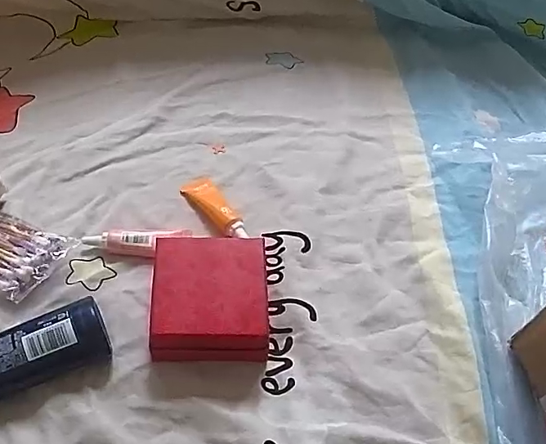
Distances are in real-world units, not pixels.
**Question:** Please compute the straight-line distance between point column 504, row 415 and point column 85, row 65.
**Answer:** Roughly 47.5 centimetres.

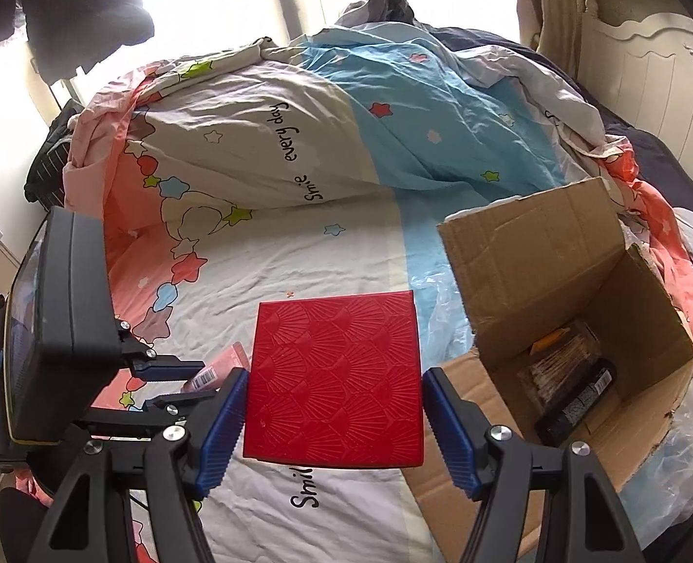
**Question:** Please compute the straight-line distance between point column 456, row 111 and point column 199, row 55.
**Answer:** Roughly 58.9 centimetres.

